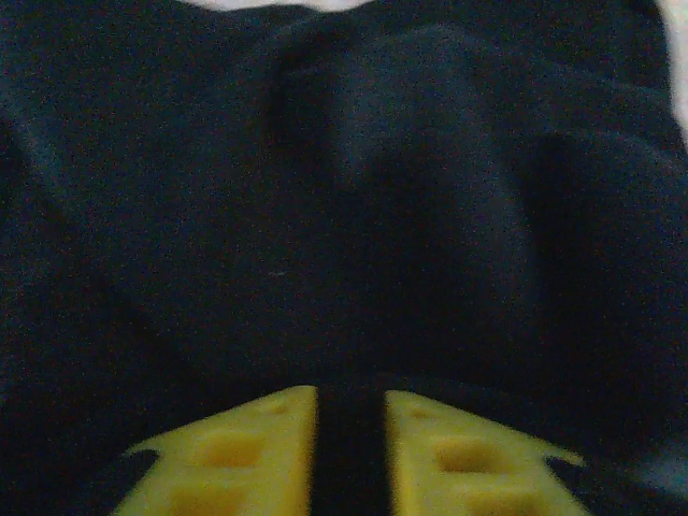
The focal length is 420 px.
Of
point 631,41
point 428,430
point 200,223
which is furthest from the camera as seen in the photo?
point 631,41

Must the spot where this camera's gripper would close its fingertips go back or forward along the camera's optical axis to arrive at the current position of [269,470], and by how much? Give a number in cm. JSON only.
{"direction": "back", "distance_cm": 3.3}

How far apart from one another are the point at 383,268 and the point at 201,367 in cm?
4.8

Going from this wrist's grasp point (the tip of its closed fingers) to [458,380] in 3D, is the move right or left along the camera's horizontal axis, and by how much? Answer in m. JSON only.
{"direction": "right", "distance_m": 0.026}

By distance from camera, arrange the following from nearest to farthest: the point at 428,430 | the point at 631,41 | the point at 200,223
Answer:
the point at 428,430, the point at 200,223, the point at 631,41

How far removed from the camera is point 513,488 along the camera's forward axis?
5.7cm

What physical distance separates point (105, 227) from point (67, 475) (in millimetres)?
51

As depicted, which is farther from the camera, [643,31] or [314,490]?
[643,31]

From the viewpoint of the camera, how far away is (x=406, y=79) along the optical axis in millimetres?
112

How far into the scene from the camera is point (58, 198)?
0.095 metres

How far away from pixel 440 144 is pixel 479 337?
0.048m

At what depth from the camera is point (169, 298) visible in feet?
0.304

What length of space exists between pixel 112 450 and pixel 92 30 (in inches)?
4.04

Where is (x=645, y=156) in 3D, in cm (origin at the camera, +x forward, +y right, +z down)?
(9.7, 7.1, -2.4)

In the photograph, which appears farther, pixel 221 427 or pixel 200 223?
pixel 200 223

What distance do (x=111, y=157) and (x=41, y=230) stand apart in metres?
0.023

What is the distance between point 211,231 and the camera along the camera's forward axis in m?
0.098

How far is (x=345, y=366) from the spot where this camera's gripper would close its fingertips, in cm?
1.0

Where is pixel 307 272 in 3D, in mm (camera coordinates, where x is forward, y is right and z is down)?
(102, -9, 4)

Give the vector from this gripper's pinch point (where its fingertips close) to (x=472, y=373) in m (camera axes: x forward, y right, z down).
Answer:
(0.007, 0.029, -0.007)

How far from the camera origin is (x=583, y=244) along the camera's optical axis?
100 millimetres

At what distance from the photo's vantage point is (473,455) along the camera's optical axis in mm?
70

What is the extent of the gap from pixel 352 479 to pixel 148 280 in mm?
60

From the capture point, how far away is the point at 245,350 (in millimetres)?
93

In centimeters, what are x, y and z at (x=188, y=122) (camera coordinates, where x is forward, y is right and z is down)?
(10.7, -4.0, -3.5)

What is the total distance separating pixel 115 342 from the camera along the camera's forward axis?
0.091m
